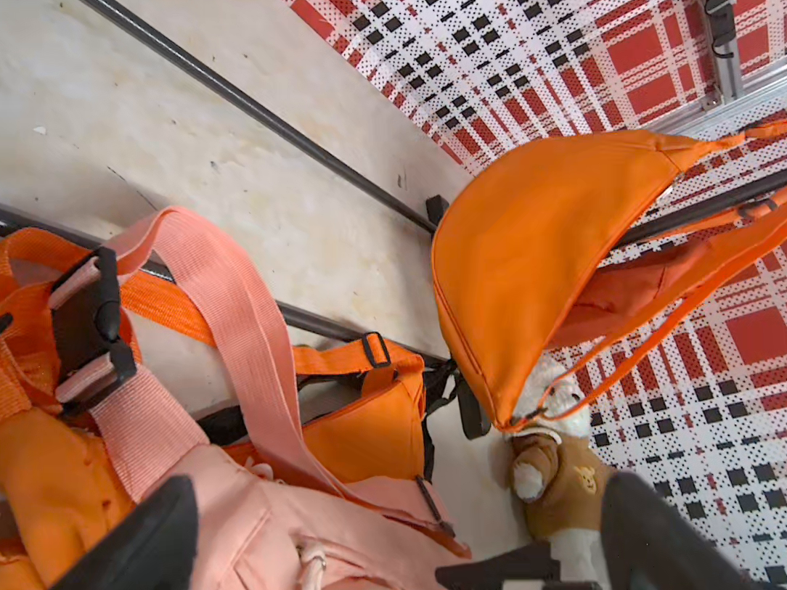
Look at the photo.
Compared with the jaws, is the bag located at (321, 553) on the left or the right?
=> left
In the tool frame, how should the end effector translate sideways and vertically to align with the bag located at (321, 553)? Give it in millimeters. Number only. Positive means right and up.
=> [-39, -163]
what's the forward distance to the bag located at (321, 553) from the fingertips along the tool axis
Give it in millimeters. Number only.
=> 88
